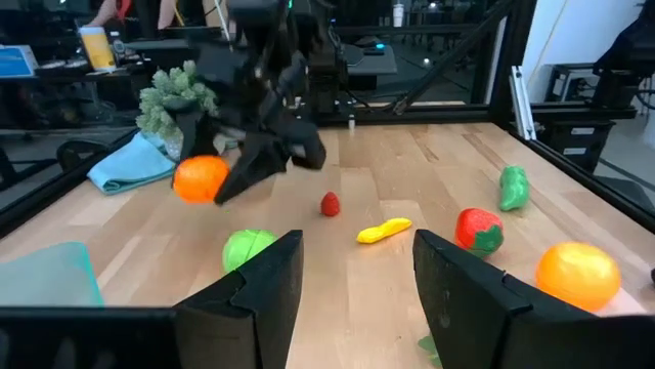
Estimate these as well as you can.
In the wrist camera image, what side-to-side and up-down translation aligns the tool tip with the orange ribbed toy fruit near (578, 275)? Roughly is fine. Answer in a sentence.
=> Centering the claw on the orange ribbed toy fruit near (578, 275) means moving it 0.17 m to the right and 0.09 m down.
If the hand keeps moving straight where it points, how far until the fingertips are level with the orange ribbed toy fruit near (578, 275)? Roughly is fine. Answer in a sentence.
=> Along the gripper's pointing direction, the orange ribbed toy fruit near (578, 275) lies ahead of the fingertips by 0.11 m.
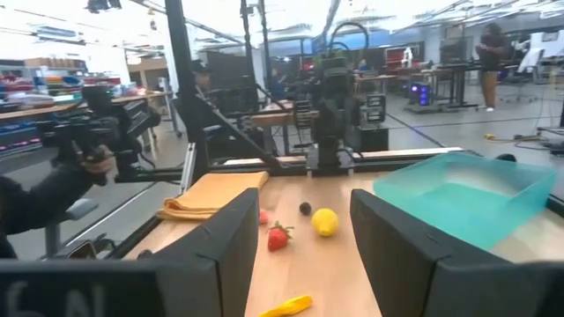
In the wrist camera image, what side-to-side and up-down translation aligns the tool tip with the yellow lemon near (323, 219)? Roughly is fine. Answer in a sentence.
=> Centering the claw on the yellow lemon near (323, 219) means moving it 0.06 m to the right and 0.20 m down.
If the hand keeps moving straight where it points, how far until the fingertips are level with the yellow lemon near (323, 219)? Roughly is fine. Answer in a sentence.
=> Along the gripper's pointing direction, the yellow lemon near (323, 219) lies ahead of the fingertips by 0.30 m.
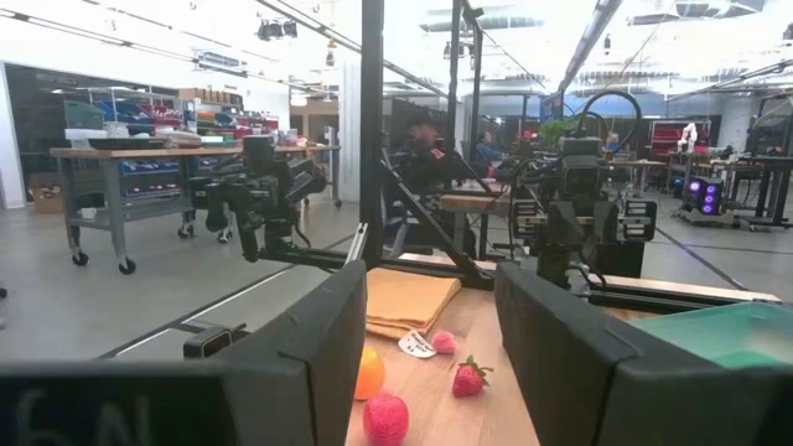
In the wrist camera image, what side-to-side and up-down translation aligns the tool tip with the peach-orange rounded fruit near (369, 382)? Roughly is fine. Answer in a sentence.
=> Centering the claw on the peach-orange rounded fruit near (369, 382) means moving it 0.04 m to the left and 0.26 m down.
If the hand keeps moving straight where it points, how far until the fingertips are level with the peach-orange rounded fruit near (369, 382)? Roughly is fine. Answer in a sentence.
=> Along the gripper's pointing direction, the peach-orange rounded fruit near (369, 382) lies ahead of the fingertips by 0.24 m.
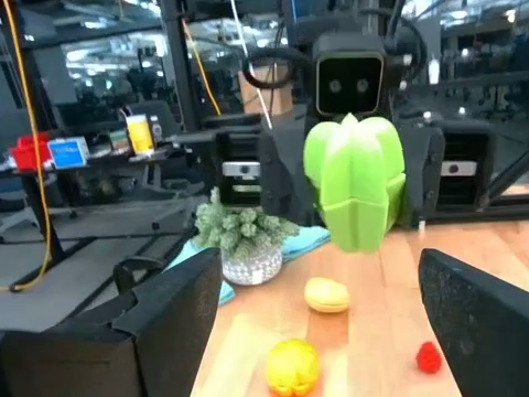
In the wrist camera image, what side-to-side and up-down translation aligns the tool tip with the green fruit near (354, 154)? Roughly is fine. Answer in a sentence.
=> Centering the claw on the green fruit near (354, 154) means moving it 0.02 m to the right and 0.02 m up.
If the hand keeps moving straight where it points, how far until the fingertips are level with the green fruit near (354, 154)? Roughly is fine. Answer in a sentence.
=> Along the gripper's pointing direction, the green fruit near (354, 154) lies ahead of the fingertips by 0.07 m.
